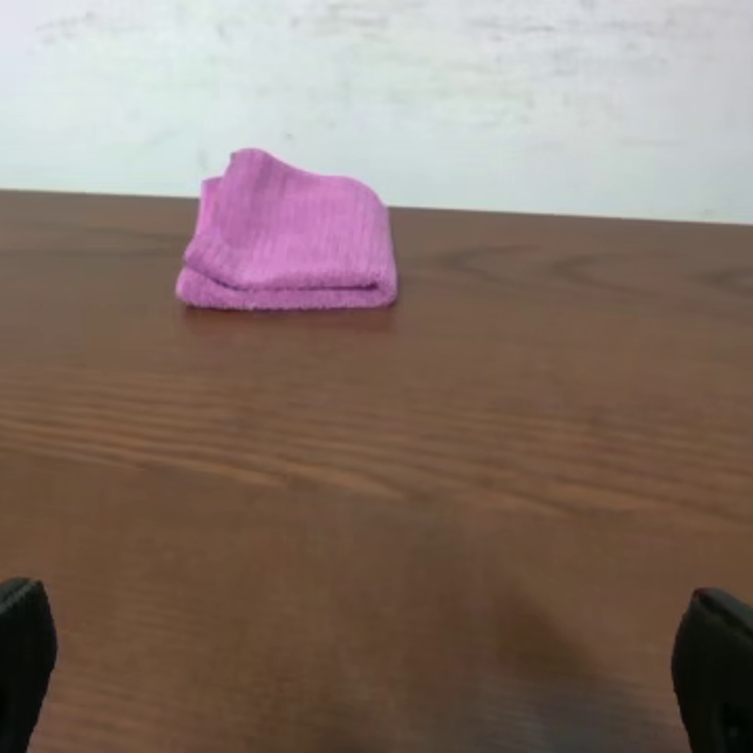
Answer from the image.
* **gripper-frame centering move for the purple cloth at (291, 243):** Left by 5 centimeters, then down by 6 centimeters.
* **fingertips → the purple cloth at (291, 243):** 41 centimeters.
